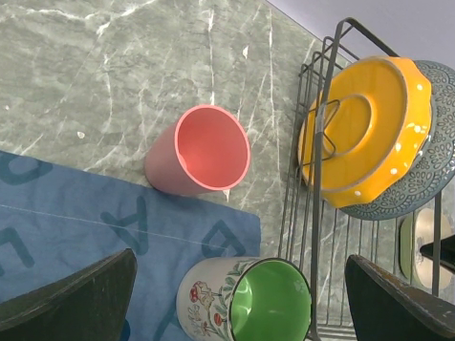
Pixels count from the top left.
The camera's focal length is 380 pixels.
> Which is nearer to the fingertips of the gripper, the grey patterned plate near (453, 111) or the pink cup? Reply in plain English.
It's the pink cup that's closer.
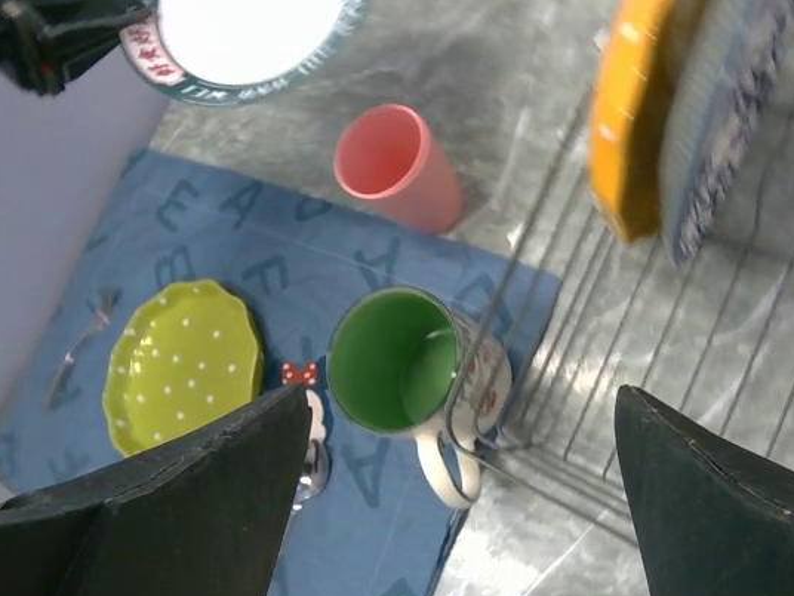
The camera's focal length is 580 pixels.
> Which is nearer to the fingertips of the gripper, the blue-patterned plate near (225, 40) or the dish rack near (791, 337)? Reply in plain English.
It's the dish rack that's closer.
